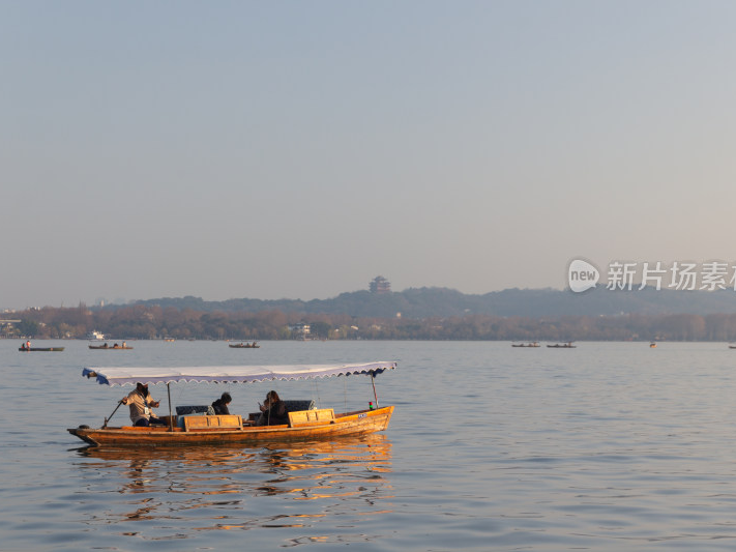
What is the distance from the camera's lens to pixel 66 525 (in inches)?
779

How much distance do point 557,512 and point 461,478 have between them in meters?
5.25

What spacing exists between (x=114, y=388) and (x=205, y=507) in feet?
178

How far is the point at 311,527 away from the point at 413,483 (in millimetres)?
6409

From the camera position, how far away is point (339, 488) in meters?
24.9

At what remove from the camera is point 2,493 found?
77.4ft

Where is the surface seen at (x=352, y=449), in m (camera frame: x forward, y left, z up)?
(33.70, 0.59, -6.60)

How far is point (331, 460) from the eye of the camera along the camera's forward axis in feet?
101

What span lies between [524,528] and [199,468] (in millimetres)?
12570

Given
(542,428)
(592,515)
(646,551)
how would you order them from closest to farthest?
(646,551) → (592,515) → (542,428)

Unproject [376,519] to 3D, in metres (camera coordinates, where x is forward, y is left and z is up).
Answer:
(20.45, -0.19, -5.60)

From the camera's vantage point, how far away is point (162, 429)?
32.7 metres

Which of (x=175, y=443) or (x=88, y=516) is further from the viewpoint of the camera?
(x=175, y=443)

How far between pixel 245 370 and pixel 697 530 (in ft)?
66.5

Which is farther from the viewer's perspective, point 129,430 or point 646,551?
point 129,430

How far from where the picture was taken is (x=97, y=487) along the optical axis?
24.9m

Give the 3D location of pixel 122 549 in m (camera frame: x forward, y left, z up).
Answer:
(17.53, 4.81, -5.37)

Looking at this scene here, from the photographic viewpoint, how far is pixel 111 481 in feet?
85.2

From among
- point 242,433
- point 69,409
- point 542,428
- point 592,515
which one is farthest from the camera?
point 69,409

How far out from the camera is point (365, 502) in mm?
22504

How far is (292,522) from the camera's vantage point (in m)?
20.1

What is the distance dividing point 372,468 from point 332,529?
29.9 ft

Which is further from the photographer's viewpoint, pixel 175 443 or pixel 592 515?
pixel 175 443
